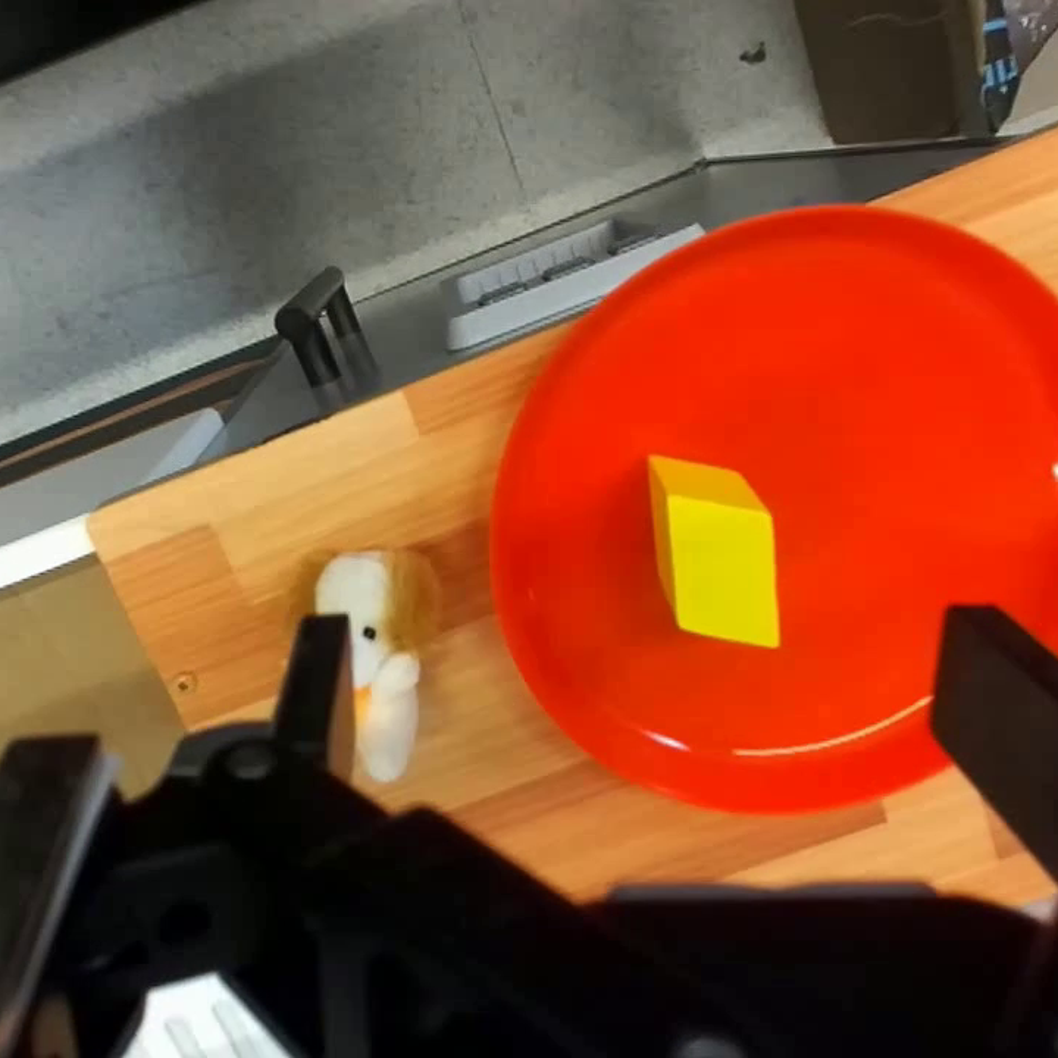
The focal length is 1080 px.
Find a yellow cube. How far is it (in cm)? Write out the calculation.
Location: (723, 572)
Edge pixels: (657, 556), (774, 548)
Size in the image = sqrt((774 - 657)^2 + (556 - 548)^2) = 117 px
True size ≈ 3.2 cm
Distance = focal length * true size / size in the image = 1080 * 3.2 / 117 = 29.5 cm
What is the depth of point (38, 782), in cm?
10.5
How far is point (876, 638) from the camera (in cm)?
33.2
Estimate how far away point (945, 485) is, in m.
0.317
